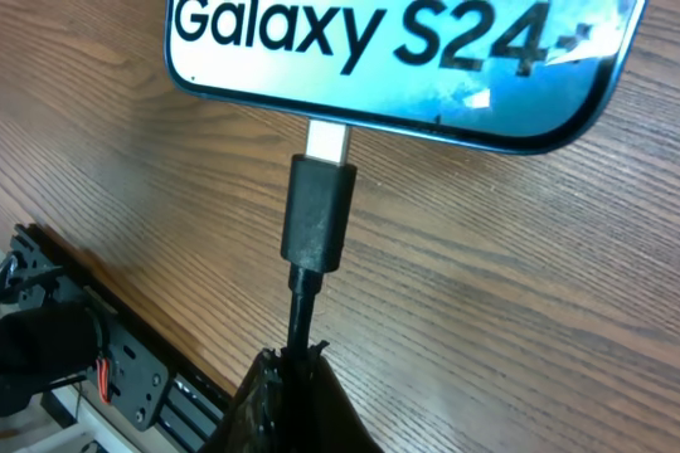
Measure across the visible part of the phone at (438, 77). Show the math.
True span ~ 7.2 cm
Opposite edges: (171, 77), (617, 77)
Span in the image = 617 - 171 = 446 px
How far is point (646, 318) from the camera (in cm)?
21.3
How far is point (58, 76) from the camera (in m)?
0.422
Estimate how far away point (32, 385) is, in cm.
28.3
